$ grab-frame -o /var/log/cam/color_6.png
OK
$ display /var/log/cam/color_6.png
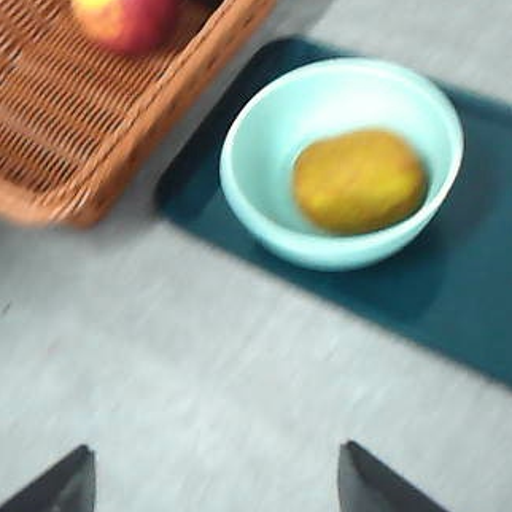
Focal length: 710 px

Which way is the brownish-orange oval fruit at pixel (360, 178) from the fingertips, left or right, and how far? 76 millimeters to the right.
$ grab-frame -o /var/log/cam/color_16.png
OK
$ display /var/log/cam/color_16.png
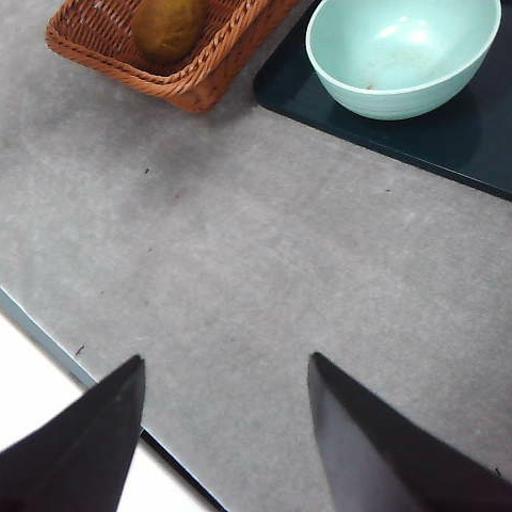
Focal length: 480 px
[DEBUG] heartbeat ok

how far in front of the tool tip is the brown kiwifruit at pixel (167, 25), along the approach 353 millimeters.
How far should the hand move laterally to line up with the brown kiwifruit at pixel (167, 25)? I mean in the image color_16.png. 48 millimeters to the left.
